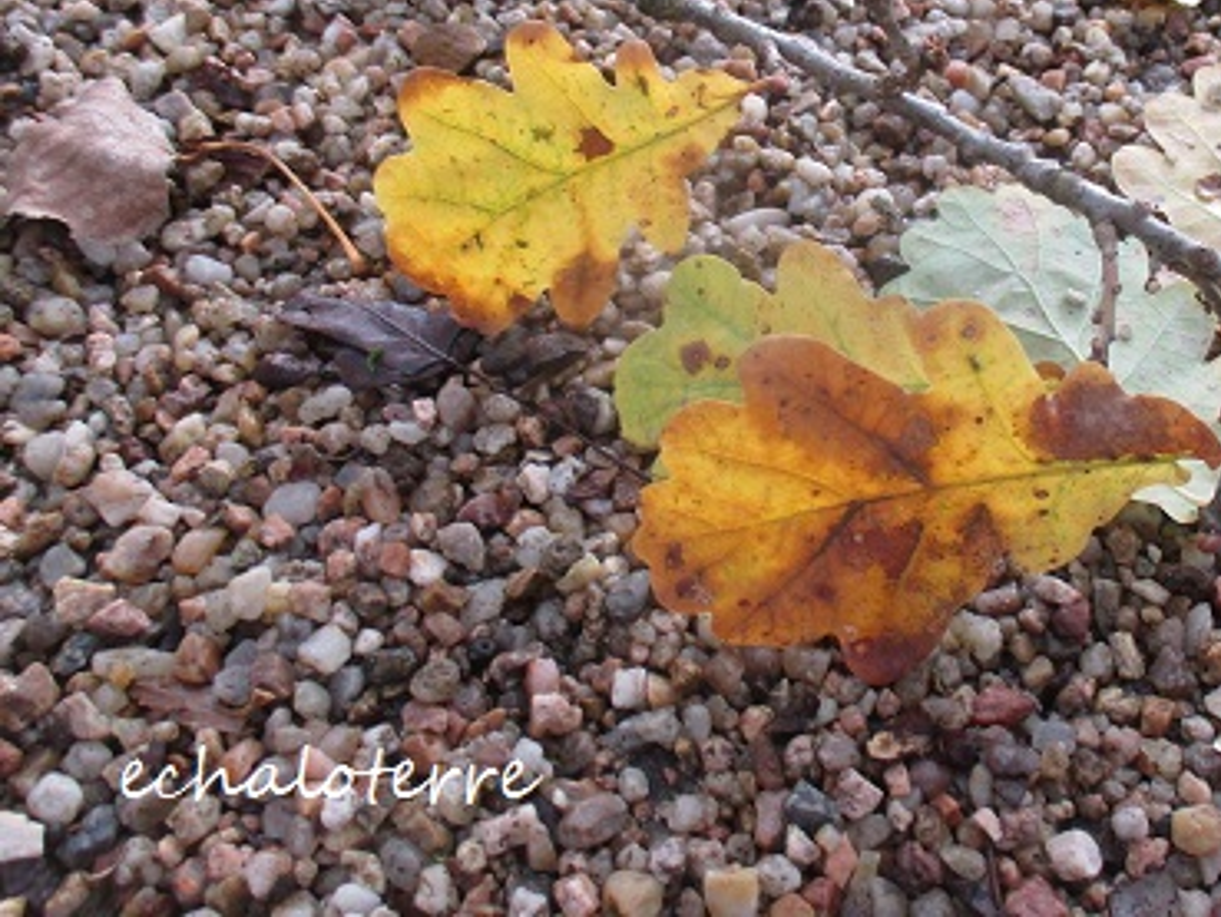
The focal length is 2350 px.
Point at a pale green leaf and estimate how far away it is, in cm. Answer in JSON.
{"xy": [1010, 266], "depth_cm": 48.9}
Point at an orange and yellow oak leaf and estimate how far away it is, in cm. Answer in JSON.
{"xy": [895, 488], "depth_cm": 42.0}
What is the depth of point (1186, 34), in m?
0.561
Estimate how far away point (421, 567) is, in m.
0.450
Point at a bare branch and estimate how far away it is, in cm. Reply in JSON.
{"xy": [981, 153], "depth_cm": 49.4}
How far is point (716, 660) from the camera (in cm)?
44.2
